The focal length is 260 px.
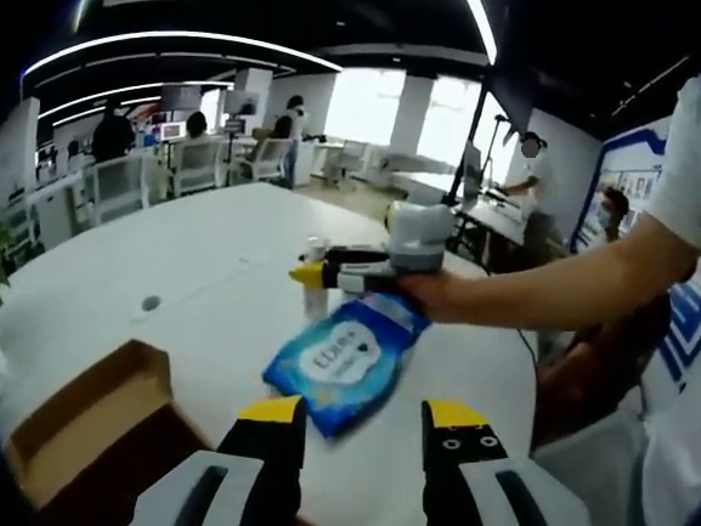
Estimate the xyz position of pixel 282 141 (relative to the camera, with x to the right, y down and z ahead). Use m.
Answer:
(-0.806, -1.425, 2.688)

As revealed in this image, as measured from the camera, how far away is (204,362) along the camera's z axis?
0.28 m

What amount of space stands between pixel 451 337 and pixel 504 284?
181 mm

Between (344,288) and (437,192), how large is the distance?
2037mm

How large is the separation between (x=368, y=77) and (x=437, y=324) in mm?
5741

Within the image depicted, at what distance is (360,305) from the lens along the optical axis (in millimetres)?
368

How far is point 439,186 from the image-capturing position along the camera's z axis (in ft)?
6.99

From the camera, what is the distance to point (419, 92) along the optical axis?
13.488ft

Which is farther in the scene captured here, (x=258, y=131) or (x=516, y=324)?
(x=258, y=131)

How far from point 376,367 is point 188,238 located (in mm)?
549

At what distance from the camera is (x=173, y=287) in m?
0.39

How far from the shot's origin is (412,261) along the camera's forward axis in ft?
0.92

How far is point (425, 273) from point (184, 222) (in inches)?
26.70

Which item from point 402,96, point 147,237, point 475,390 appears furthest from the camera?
point 402,96

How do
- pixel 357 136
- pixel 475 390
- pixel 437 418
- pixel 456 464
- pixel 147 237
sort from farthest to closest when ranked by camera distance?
pixel 357 136 → pixel 147 237 → pixel 475 390 → pixel 437 418 → pixel 456 464

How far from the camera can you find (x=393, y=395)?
291mm

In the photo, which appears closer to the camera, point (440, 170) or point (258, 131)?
point (258, 131)

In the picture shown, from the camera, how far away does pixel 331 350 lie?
0.29 m

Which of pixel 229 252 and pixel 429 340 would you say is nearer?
pixel 429 340

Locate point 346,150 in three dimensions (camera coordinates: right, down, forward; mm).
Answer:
(-88, -2156, 4552)

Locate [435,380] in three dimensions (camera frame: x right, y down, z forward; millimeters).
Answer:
(119, 165, 319)

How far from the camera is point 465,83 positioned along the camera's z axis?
3.61 meters

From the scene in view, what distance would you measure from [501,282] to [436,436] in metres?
0.24
